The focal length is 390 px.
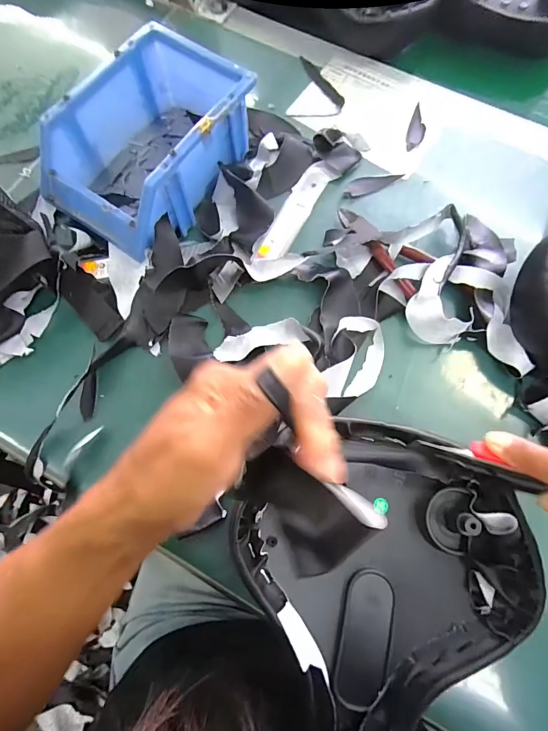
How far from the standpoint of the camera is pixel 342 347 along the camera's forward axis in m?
0.324

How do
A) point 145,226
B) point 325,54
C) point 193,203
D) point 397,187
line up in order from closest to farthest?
point 145,226
point 193,203
point 397,187
point 325,54

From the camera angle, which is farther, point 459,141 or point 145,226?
point 459,141

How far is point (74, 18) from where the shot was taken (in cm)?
57.1

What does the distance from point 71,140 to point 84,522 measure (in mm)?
327

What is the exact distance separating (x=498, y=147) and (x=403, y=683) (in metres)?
0.476

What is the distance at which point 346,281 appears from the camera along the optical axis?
34.9 cm

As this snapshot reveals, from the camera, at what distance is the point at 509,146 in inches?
15.82

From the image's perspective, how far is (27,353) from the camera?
33.2 centimetres

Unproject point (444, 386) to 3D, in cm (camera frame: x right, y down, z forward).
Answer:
(14.7, 1.8, 33.3)

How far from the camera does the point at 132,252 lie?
0.331m

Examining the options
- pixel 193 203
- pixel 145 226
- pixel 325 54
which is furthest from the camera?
pixel 325 54

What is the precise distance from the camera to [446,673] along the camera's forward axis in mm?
223

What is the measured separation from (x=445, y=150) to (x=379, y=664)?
45.2 centimetres

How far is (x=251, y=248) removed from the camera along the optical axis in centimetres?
35.5

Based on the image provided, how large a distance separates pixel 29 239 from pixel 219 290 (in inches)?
6.23

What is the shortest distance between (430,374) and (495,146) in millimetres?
263

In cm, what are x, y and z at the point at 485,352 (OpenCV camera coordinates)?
(18.1, -1.1, 33.2)

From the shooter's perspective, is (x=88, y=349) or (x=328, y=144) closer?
(x=88, y=349)

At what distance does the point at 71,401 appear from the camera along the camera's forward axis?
1.019 feet

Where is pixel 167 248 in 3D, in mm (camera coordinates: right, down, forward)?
(-94, -104, 343)

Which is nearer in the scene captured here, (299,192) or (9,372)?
(9,372)

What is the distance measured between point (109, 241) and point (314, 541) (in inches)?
11.93
